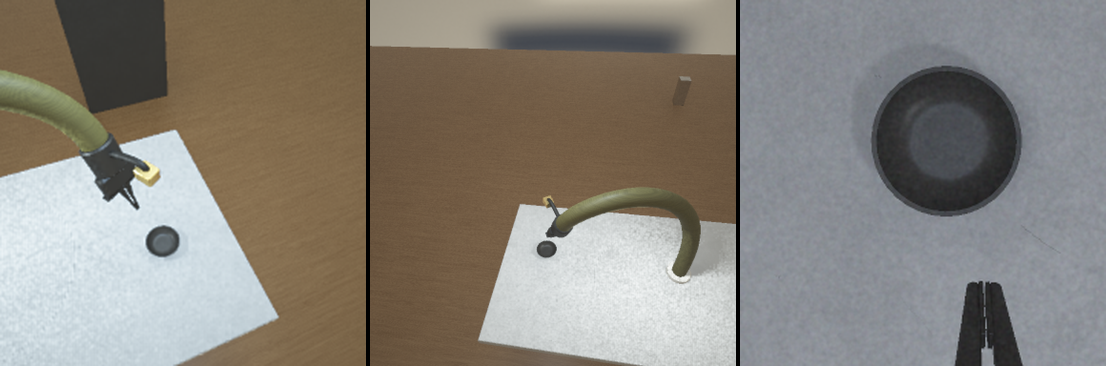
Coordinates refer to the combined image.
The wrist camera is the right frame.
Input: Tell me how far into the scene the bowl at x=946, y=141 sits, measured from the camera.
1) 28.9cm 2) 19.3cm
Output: 1)
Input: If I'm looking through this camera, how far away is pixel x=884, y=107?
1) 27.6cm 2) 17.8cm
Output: 1)
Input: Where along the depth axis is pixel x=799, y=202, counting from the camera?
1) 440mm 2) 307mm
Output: 2)
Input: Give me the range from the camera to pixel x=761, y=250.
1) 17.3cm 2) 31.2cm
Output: 2)
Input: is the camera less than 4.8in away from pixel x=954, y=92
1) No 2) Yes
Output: 1)
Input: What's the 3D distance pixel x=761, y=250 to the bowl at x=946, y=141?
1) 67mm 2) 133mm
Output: 2)
